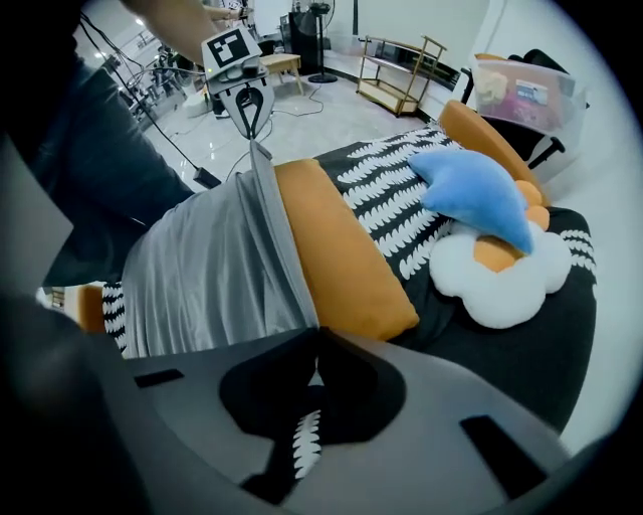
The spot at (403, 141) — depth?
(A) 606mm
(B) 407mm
(B)
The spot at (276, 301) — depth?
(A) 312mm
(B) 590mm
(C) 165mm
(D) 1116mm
(C)
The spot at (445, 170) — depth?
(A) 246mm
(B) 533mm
(A)
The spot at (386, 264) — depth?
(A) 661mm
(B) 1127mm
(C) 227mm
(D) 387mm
(C)
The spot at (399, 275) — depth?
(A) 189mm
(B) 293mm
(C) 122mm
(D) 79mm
(B)
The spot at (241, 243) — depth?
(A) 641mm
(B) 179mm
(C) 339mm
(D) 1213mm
(B)
